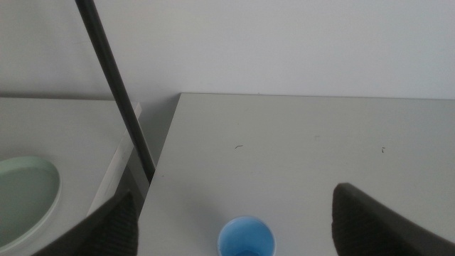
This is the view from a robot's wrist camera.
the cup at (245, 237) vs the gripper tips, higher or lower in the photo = lower
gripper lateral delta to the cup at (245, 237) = right: 0.8 inches
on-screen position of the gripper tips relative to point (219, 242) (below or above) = above
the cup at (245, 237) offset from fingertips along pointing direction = 9.5 inches
